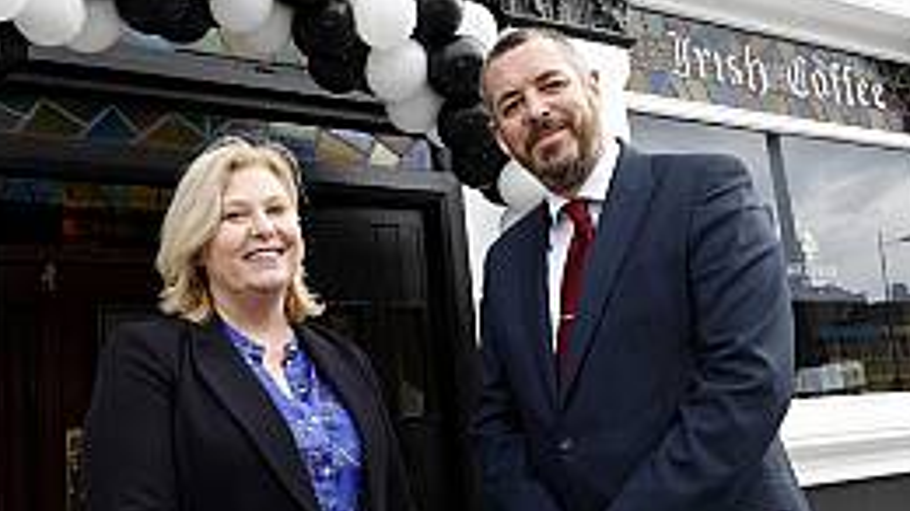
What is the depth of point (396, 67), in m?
3.301
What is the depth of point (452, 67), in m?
3.365
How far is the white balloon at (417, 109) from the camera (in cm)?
344.1
